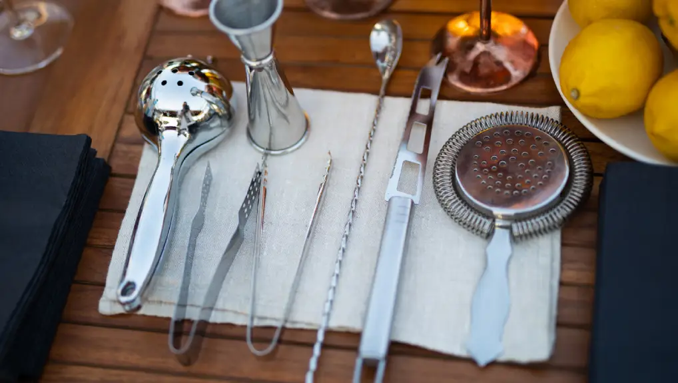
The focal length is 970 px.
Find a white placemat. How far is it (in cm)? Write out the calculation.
Location: (292, 208)
Edges: (129, 201), (557, 272)
Apparent size = √((557 − 129)² + (272 − 201)²) = 434 px
Real size ≈ 28.7 cm
Depth = focal length × real size ÷ apparent size = 970 × 28.7 ÷ 434 = 64.1 cm
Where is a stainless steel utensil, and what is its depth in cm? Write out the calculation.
Location: (178, 141)
Edges: (127, 310), (196, 60)
Apparent size = √((196 − 127)² + (310 − 60)²) = 259 px
Real size ≈ 18.2 cm
Depth = focal length × real size ÷ apparent size = 970 × 18.2 ÷ 259 = 68.2 cm
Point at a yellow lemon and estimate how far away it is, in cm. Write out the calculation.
Location: (611, 68)
Edges: (569, 100), (653, 34)
Apparent size = √((653 − 569)² + (100 − 34)²) = 107 px
Real size ≈ 6.8 cm
Depth = focal length × real size ÷ apparent size = 970 × 6.8 ÷ 107 = 61.6 cm
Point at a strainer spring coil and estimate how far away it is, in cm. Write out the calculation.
Location: (524, 225)
Edges: (433, 182), (592, 170)
Apparent size = √((592 − 433)² + (182 − 170)²) = 159 px
Real size ≈ 10.4 cm
Depth = focal length × real size ÷ apparent size = 970 × 10.4 ÷ 159 = 63.4 cm
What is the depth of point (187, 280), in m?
0.634
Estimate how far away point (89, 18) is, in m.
0.823
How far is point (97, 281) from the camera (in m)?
0.661
